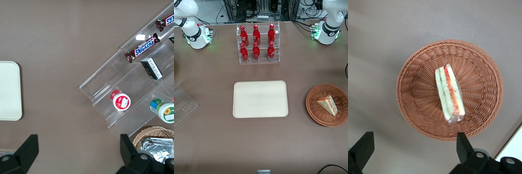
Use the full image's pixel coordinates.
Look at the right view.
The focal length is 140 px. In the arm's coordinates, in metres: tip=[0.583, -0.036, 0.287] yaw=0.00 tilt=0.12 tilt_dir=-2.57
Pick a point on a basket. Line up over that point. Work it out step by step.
Basket: at (415, 105)
Where the gripper would land: (431, 85)
Offset right in the picture ≈ -0.053 m
Offset up in the picture ≈ -0.068 m
Picture right, in the arm's axes = (cos(yaw), sin(yaw)) = (cos(0.00), sin(0.00)) = (1.000, 0.000)
Picture up, in the arm's axes = (-sin(yaw), cos(yaw)) = (0.000, 1.000)
Move = offset right * picture right + offset up * picture up = -0.053 * (1.000, 0.000) + (-0.068) * (0.000, 1.000) = (-0.053, -0.068) m
New position = tip + move = (0.583, -0.036) + (-0.053, -0.068) = (0.530, -0.104) m
Length of the move = sqrt((-0.053)^2 + (-0.068)^2) = 0.086 m
Lined up before the move (within 0.02 m)? 0.086 >= 0.02, so no
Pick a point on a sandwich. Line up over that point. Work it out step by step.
Sandwich: at (449, 93)
Where the gripper would land: (431, 85)
Offset right in the picture ≈ 0.050 m
Offset up in the picture ≈ -0.003 m
Picture right, in the arm's axes = (cos(yaw), sin(yaw)) = (cos(0.00), sin(0.00)) = (1.000, 0.000)
Picture up, in the arm's axes = (-sin(yaw), cos(yaw)) = (0.000, 1.000)
Move = offset right * picture right + offset up * picture up = 0.050 * (1.000, 0.000) + (-0.003) * (0.000, 1.000) = (0.050, -0.003) m
New position = tip + move = (0.583, -0.036) + (0.050, -0.003) = (0.633, -0.039) m
Length of the move = sqrt(0.050^2 + (-0.003)^2) = 0.050 m
Lined up before the move (within 0.02 m)? 0.050 >= 0.02, so no
